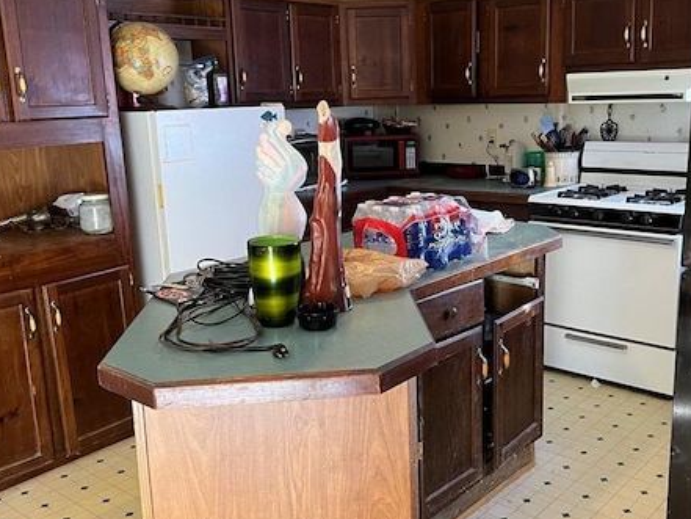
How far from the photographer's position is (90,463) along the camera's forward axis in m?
3.15

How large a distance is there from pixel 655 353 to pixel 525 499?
1.20 meters

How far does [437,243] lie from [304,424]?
2.76ft

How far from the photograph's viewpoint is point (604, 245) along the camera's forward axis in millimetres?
3514

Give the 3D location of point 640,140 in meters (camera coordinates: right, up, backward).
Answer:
(1.69, 0.68, -3.98)

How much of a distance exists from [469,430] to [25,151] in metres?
2.31

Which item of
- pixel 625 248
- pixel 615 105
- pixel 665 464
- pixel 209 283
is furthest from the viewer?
pixel 615 105

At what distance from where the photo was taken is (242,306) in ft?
6.23

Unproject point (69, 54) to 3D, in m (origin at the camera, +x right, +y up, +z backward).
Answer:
(-1.10, 0.83, -2.90)

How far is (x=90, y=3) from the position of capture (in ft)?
9.62

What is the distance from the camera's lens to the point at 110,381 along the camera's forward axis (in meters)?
1.51

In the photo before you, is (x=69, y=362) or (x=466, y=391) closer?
(x=466, y=391)

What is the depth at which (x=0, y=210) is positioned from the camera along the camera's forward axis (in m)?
3.26

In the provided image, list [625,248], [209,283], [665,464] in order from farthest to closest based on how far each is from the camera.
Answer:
1. [625,248]
2. [665,464]
3. [209,283]

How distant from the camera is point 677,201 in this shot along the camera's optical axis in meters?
3.40

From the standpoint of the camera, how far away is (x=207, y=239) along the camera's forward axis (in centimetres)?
332

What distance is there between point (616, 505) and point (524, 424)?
441 millimetres

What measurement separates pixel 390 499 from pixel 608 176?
9.84 feet

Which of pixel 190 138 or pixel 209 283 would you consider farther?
pixel 190 138

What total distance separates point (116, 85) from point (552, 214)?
225 centimetres

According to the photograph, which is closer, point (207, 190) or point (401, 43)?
point (207, 190)

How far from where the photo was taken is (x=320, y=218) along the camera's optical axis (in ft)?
5.53

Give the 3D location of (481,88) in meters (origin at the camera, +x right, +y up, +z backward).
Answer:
(0.82, 1.03, -4.23)
